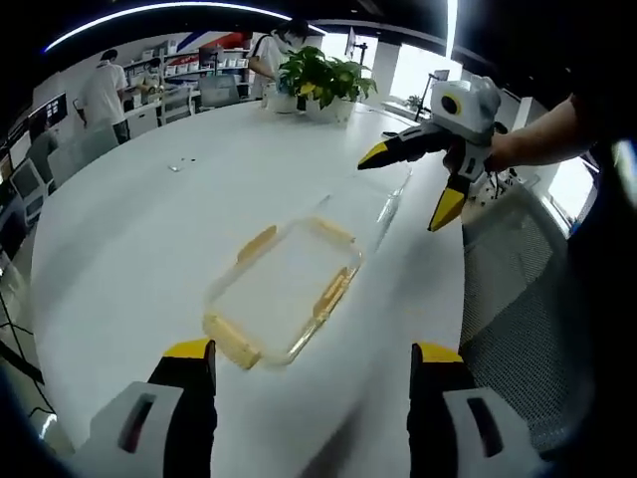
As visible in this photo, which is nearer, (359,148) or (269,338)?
(269,338)

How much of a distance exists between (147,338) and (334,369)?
192 mm

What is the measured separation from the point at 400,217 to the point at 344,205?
102mm

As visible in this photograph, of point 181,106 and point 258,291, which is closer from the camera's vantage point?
point 258,291

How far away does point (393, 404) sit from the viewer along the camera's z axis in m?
0.146

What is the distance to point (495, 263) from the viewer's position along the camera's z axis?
0.267 m

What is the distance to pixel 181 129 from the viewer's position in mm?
596

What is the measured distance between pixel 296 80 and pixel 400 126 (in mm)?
708

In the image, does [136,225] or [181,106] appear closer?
[136,225]

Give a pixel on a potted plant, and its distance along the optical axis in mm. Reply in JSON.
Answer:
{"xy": [323, 75], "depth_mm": 584}

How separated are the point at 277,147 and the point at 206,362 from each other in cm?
51.5

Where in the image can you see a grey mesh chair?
[518, 299]

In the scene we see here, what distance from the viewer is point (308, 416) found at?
135mm

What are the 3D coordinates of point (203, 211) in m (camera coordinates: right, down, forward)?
(-0.173, -0.053, 0.288)

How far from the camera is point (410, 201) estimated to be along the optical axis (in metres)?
0.395

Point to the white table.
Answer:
[129, 229]

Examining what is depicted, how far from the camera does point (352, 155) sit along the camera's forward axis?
0.513 meters

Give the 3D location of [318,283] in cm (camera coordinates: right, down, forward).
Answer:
(0.2, 4.0, 23.0)

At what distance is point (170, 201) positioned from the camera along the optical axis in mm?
296

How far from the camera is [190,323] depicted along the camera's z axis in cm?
17.4
